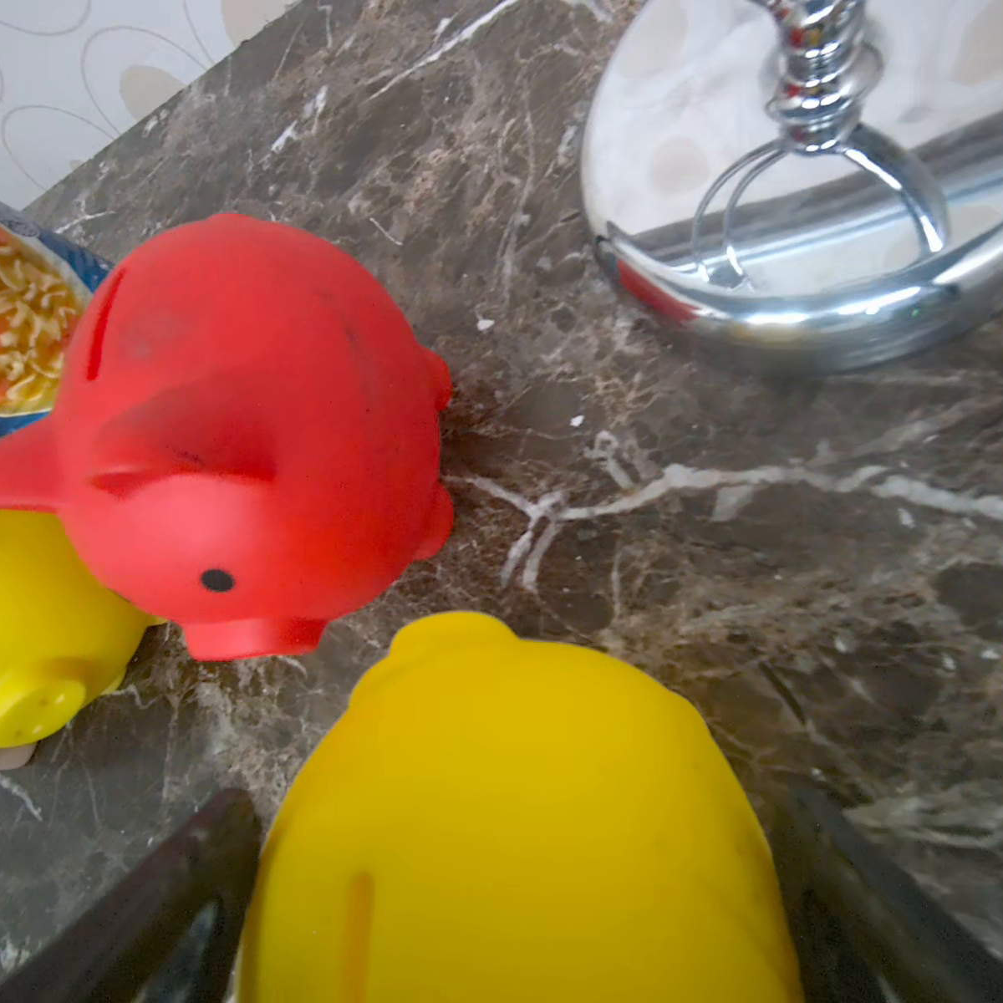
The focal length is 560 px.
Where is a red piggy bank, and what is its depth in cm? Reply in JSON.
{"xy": [232, 454], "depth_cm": 12.0}
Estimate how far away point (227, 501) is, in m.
0.126
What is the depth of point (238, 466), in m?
0.121
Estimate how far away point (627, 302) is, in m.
0.190
